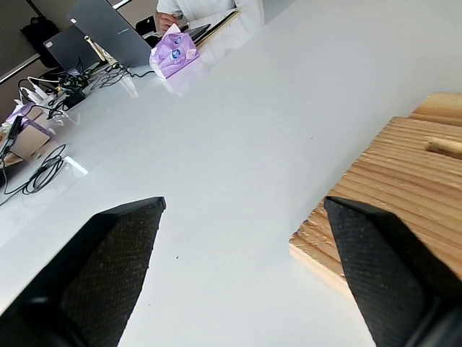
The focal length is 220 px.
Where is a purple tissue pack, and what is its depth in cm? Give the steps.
Location: (175, 50)
Edge pixels: (155, 71), (190, 36)
Apparent span = √((190 - 155)² + (71 - 36)²) = 49 px
True span ≈ 12.8 cm
Distance = focal length × true span / apparent span = 220 × 12.8 / 49 = 57.5 cm
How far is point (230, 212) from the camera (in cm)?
21.4
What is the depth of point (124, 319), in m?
0.065
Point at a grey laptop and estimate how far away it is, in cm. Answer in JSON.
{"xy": [119, 34], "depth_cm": 68.4}
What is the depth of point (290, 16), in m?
0.502
